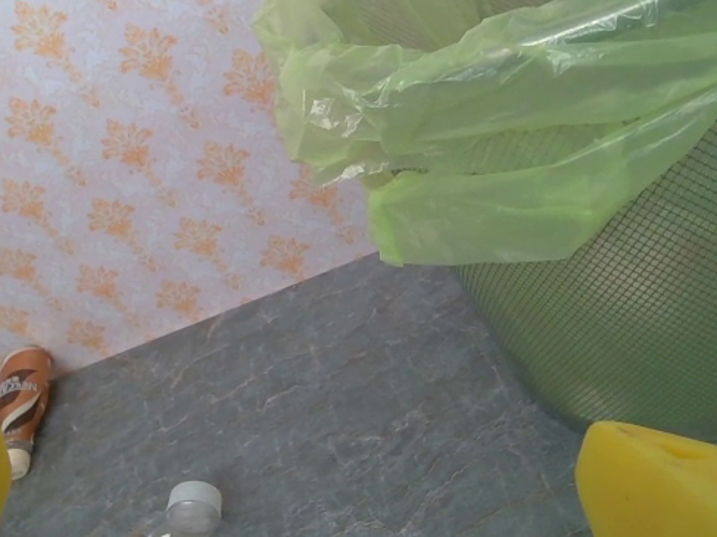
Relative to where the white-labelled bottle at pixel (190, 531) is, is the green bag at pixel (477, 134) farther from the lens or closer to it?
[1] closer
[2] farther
1
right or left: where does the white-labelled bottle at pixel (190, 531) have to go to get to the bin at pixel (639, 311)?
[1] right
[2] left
1
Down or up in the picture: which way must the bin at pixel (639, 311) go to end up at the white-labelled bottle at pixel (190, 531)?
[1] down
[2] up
1
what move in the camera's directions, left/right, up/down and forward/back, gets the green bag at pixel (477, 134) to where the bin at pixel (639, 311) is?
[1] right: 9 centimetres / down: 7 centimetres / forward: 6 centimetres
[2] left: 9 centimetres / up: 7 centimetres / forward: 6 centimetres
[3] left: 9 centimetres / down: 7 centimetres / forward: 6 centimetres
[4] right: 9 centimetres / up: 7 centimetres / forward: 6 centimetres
1
